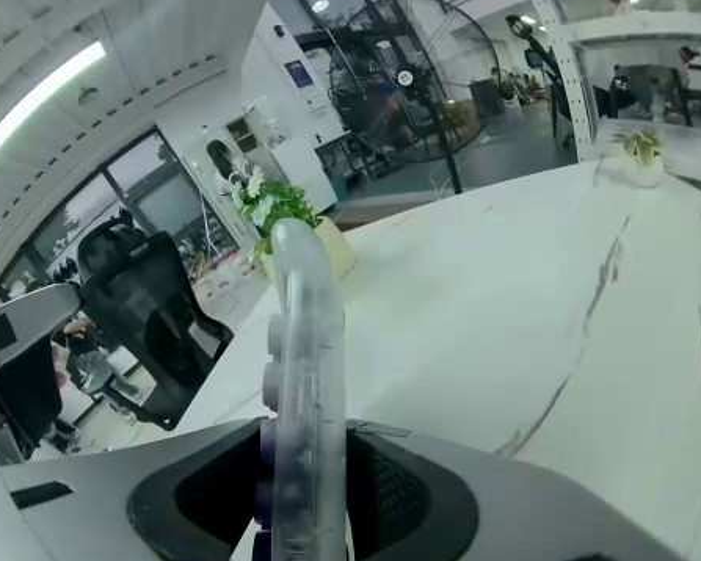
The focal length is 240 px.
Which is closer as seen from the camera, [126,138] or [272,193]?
[272,193]

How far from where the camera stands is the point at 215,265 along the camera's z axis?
2.853 m

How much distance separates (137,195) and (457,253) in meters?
3.722

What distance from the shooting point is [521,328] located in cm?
15.9

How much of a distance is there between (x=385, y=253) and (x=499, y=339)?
20.5 centimetres

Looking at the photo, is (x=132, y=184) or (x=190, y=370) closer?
(x=190, y=370)

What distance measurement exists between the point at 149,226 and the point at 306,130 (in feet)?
8.441

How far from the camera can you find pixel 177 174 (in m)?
2.558

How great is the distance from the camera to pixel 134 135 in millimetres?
2039

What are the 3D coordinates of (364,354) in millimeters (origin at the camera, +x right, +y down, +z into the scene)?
(14, 66, 204)

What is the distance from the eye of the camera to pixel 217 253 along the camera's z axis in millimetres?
3023

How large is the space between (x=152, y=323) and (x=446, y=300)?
912 millimetres

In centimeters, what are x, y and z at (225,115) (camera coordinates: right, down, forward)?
(-153.5, -222.1, 250.7)

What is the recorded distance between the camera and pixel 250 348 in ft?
0.949

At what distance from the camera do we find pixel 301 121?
119.60 inches

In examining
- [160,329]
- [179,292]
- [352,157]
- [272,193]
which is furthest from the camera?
[352,157]

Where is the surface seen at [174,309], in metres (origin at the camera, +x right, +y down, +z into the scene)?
(-0.689, 0.106, 0.770)

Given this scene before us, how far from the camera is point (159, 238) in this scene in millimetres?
720

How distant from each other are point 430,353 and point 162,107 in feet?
12.442

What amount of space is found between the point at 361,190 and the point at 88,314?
3.115 metres

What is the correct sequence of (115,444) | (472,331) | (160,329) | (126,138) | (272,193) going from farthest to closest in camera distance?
1. (126,138)
2. (115,444)
3. (160,329)
4. (272,193)
5. (472,331)

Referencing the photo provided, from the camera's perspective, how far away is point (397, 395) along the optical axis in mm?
160

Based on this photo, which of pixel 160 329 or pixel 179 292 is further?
pixel 179 292
